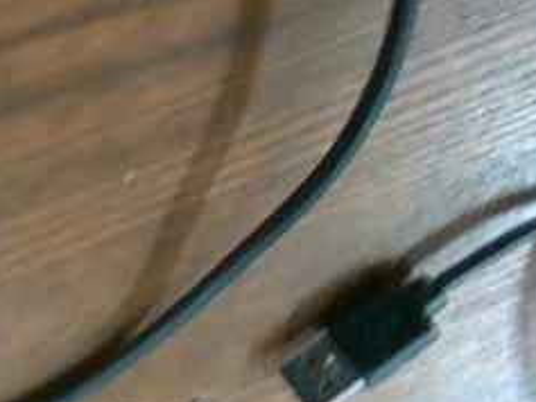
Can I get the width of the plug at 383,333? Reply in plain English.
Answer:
The width of the plug at 383,333 is 14 millimetres.
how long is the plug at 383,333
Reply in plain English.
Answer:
The actual length of the plug at 383,333 is close to 34 millimetres.
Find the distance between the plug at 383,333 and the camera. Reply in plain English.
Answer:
The picture puts the plug at 383,333 at a depth of 141 millimetres.
